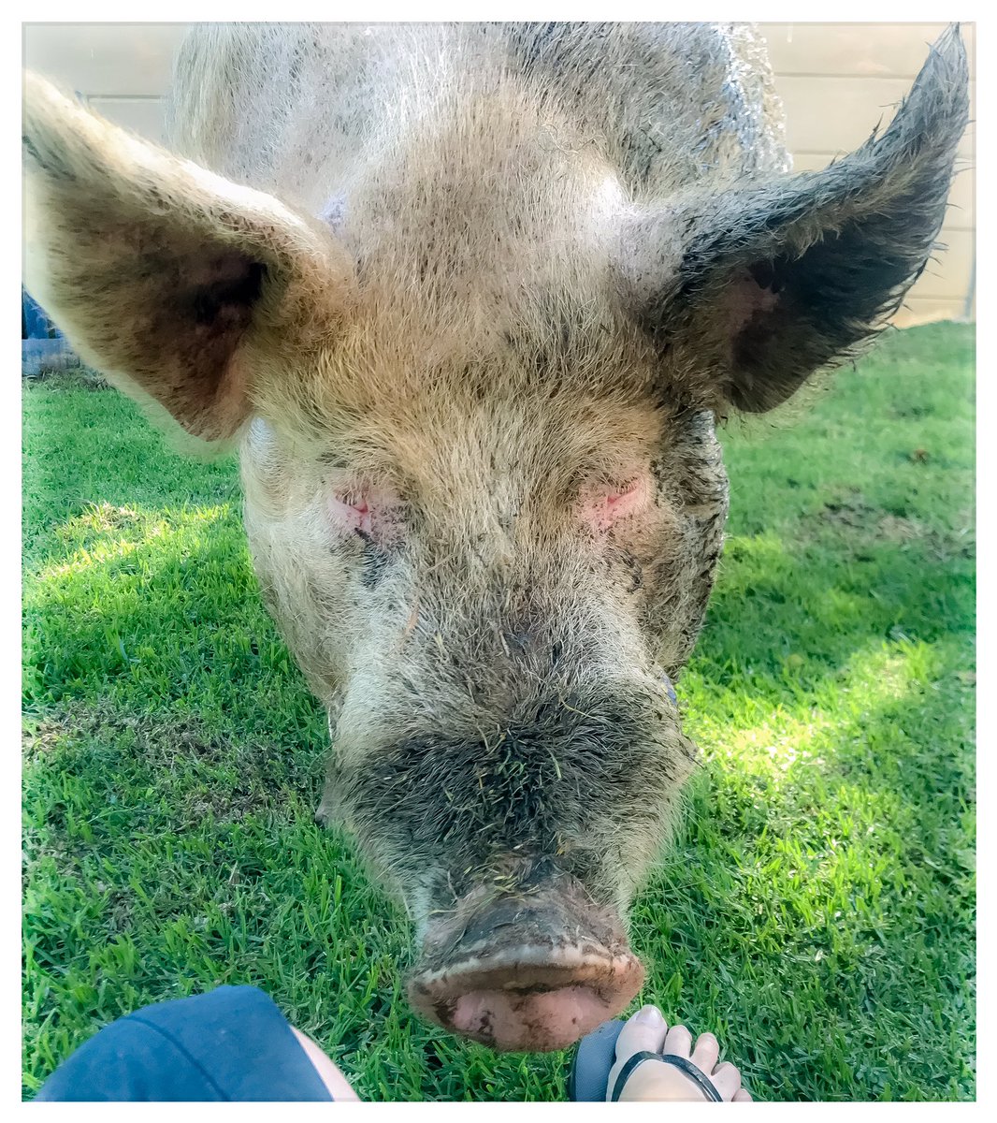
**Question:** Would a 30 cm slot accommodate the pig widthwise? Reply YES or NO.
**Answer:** NO

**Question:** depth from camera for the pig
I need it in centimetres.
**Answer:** around 85.2 cm

